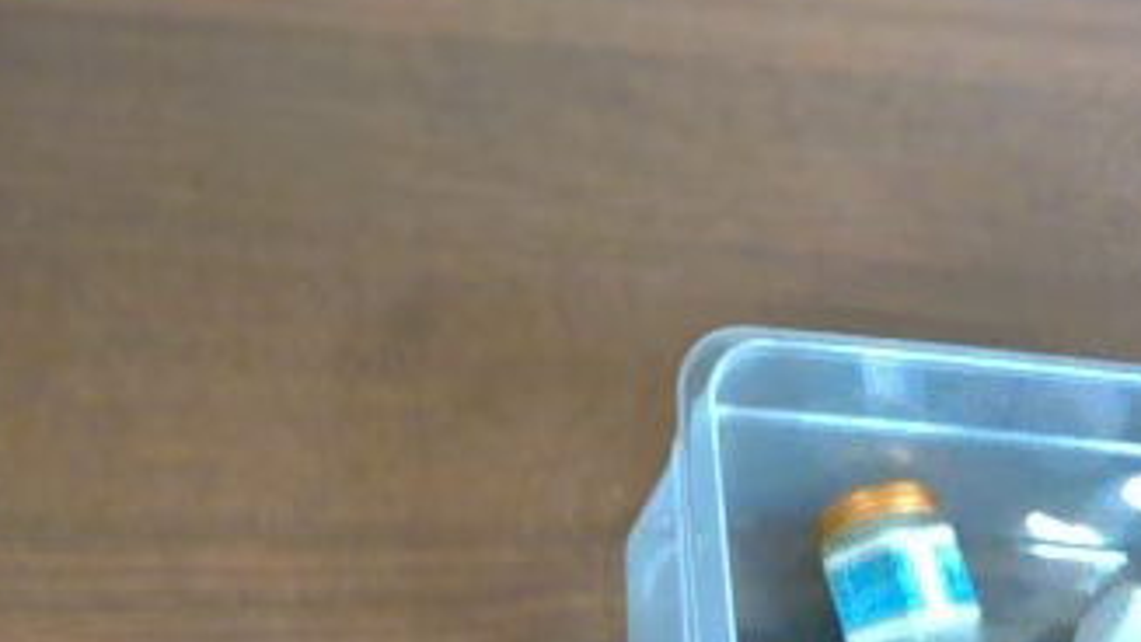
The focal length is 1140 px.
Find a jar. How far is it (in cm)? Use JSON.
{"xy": [905, 598], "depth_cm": 33.4}
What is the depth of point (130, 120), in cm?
44.1
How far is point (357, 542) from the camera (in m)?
0.366
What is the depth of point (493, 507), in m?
0.377
